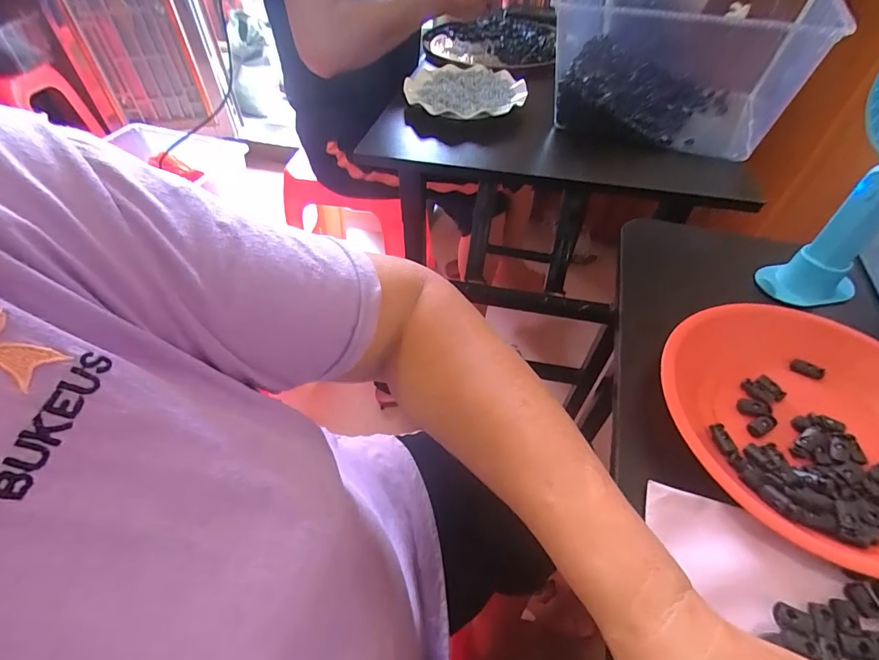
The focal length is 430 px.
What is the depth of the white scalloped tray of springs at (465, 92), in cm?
66.3
